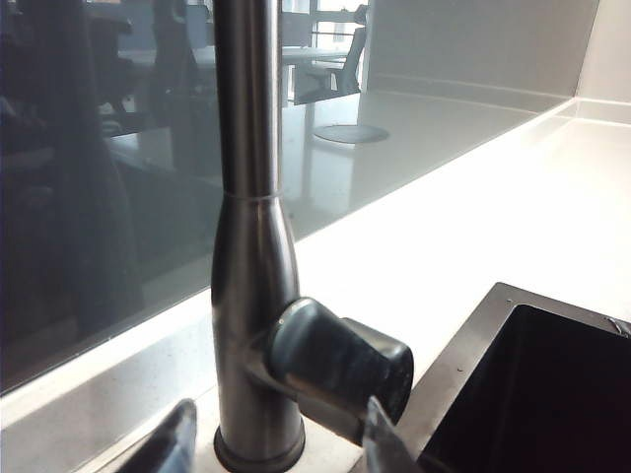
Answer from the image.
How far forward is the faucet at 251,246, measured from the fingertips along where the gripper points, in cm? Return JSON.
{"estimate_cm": 9.1}
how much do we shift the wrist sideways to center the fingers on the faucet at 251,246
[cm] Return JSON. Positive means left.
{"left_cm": 2.1}
